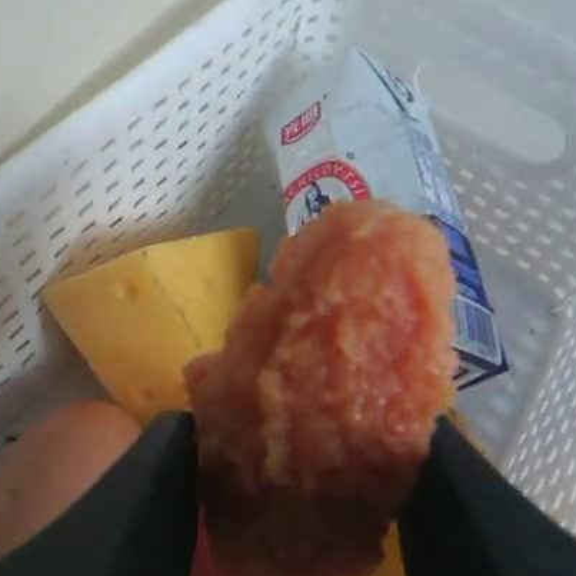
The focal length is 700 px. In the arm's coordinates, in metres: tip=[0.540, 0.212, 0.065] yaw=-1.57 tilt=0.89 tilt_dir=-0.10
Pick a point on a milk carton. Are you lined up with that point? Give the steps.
Milk carton: pixel (350, 137)
Where the gripper would land, going straight down: (304, 464)
Offset right in the image ≈ 0.020 m
Offset up in the image ≈ 0.107 m
Image right, in the arm's axes = (cos(yaw), sin(yaw)) = (cos(-1.57), sin(-1.57)) = (0.001, -1.000)
Image up, in the arm's axes = (-sin(yaw), cos(yaw)) = (1.000, 0.001)
Move = offset right × image right + offset up × image up = 0.020 × (0.001, -1.000) + 0.107 × (1.000, 0.001) = (0.107, -0.020) m
New position = tip + move = (0.540, 0.212) + (0.107, -0.020) = (0.647, 0.192) m
Distance to move = √(0.107² + (-0.020)²) = 0.109 m
Lined up (within 0.02 m)? 0.109 ≥ 0.02, so no
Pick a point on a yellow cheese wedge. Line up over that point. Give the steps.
Yellow cheese wedge: pixel (157, 308)
Where the gripper would land, going straight down: (304, 464)
Offset right in the image ≈ -0.030 m
Offset up in the image ≈ 0.047 m
Image right, in the arm's axes = (cos(yaw), sin(yaw)) = (cos(-1.57), sin(-1.57)) = (0.001, -1.000)
Image up, in the arm's axes = (-sin(yaw), cos(yaw)) = (1.000, 0.001)
Move = offset right × image right + offset up × image up = -0.030 × (0.001, -1.000) + 0.047 × (1.000, 0.001) = (0.047, 0.030) m
New position = tip + move = (0.540, 0.212) + (0.047, 0.030) = (0.587, 0.242) m
Distance to move = √(0.047² + 0.030²) = 0.056 m
Lined up to begin with (within 0.02 m)? 0.056 ≥ 0.02, so no
